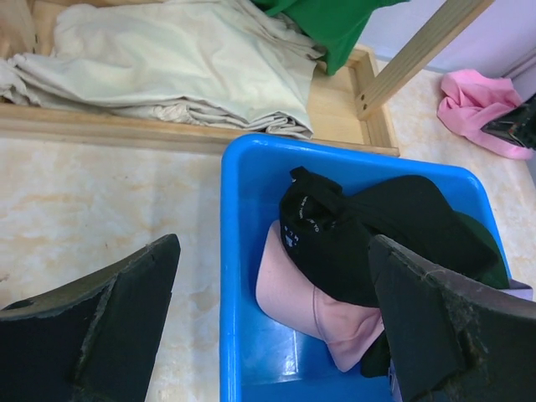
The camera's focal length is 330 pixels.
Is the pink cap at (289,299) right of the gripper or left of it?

That's right.

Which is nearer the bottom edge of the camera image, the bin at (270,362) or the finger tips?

The bin at (270,362) is nearer the bottom of the camera image than the finger tips.

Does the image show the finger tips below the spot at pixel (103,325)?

No.

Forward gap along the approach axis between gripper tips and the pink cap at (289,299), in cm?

8.9 centimeters forward.

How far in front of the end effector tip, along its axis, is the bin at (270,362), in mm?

I'd say 27 millimeters.

